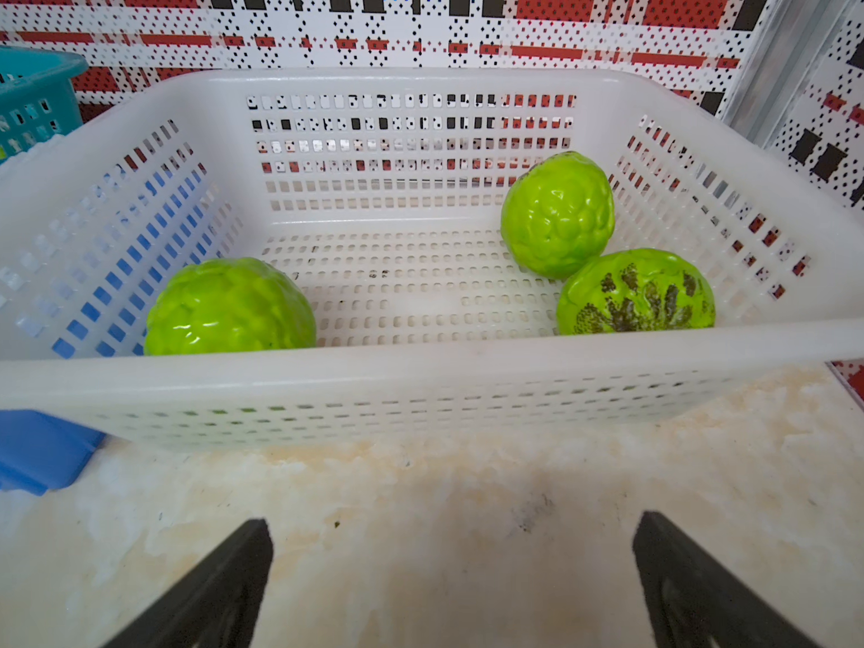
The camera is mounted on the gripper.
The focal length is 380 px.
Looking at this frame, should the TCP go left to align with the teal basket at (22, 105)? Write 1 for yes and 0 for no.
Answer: 1
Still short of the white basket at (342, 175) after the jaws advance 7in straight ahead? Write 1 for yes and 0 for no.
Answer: 1
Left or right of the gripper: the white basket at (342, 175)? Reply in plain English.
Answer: To center on the white basket at (342, 175), the arm must translate left.
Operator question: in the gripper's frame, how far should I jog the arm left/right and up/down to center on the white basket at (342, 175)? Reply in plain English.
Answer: To center the white basket at (342, 175) on the tool axis, the gripper moves 3.4in left and 2.2in up.
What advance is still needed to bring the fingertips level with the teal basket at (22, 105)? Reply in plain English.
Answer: The forward distance from the fingertips along the gripper's axis to the teal basket at (22, 105) is 8.7in.
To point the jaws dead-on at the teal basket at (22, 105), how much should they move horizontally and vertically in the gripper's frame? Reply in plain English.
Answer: The alignment correction needed for the teal basket at (22, 105) in the gripper's frame is 11.2in left and 4.0in up.
